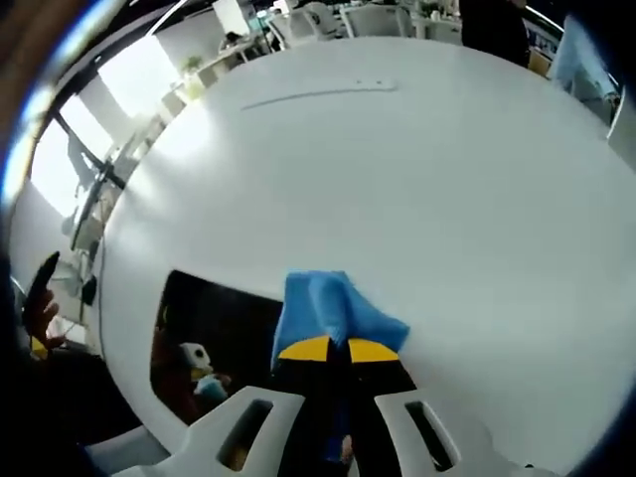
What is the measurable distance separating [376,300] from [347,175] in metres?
0.12

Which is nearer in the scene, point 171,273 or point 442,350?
point 442,350

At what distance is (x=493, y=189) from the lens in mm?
154

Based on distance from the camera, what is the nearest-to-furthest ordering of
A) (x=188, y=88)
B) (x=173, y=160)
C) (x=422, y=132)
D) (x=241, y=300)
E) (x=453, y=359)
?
(x=453, y=359), (x=241, y=300), (x=422, y=132), (x=173, y=160), (x=188, y=88)

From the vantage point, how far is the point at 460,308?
0.407 ft

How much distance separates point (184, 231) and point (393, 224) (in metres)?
0.24

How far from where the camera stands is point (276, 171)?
220 mm

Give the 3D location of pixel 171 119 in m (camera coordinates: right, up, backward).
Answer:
(-3.297, 2.587, -2.873)

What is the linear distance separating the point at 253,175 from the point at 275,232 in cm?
9.1

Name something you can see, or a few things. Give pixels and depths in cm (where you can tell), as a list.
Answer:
- cleaning cloth (332, 307): 11.8 cm
- mirror (214, 332)
- table (418, 180): 17.5 cm

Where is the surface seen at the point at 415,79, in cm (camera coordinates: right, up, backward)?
(15.6, 29.3, -26.7)

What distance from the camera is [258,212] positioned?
7.87 inches

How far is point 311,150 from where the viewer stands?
22.2 cm

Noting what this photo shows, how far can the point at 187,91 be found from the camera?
96.60 inches

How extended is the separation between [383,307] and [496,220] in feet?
0.42

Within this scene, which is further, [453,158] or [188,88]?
[188,88]

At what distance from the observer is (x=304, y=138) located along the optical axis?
23.7 centimetres

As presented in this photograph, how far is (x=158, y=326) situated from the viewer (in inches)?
6.54
